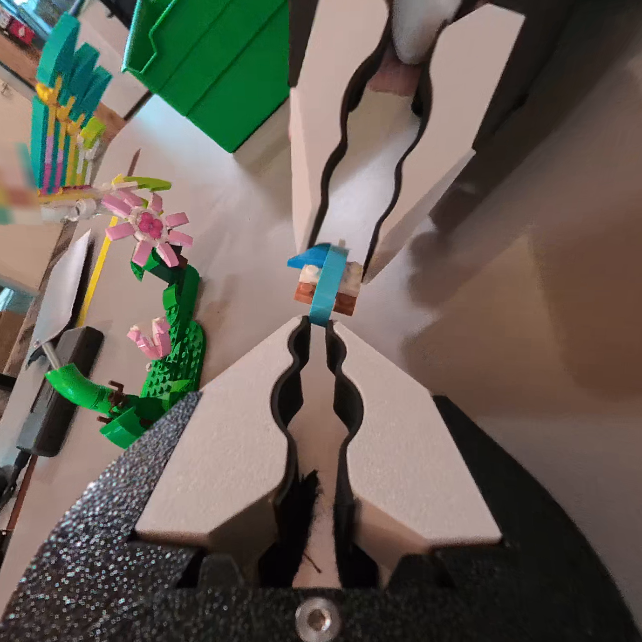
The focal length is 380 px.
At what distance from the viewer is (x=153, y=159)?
542 millimetres

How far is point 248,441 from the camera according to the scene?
0.079 metres

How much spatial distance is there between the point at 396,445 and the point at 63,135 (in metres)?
0.244

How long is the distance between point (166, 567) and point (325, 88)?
0.517 feet

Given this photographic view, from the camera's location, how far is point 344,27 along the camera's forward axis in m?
0.145

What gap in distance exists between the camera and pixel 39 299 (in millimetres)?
3506

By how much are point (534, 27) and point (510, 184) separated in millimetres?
56

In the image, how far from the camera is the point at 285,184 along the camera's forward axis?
11.76 inches

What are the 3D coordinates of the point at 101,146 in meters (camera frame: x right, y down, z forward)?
(-2.361, -1.805, 4.222)

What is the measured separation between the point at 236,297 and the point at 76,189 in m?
0.122

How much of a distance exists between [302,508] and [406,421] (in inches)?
4.11

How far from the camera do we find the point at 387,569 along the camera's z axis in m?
0.068

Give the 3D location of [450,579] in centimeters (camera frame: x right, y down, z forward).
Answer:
(2.0, 4.1, 5.5)

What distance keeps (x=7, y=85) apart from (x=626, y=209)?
5661 mm

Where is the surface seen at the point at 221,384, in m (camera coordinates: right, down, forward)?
(-0.026, 0.018, 0.096)

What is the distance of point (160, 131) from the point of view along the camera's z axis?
0.582 m

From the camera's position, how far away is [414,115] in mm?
241

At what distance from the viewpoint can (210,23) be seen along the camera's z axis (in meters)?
0.303
